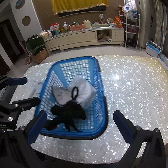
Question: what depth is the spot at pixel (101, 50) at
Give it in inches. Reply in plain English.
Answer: From where the picture was taken, the spot at pixel (101, 50) is about 55.0 in away.

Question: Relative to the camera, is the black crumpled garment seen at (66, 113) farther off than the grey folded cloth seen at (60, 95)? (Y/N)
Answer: N

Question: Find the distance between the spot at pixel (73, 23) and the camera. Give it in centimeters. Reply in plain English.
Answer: Along the camera's viewing axis, the spot at pixel (73, 23) is 119.4 cm out.

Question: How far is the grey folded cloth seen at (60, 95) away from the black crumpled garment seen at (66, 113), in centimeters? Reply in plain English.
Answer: The grey folded cloth seen at (60, 95) and the black crumpled garment seen at (66, 113) are 11.1 cm apart.

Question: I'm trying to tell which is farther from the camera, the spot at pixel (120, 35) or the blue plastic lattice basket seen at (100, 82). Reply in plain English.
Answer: Given the spot at pixel (120, 35) and the blue plastic lattice basket seen at (100, 82), the farther one from the lens is the spot at pixel (120, 35).

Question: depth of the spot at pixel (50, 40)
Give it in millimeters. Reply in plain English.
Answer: The spot at pixel (50, 40) appears at a camera distance of 1393 mm.

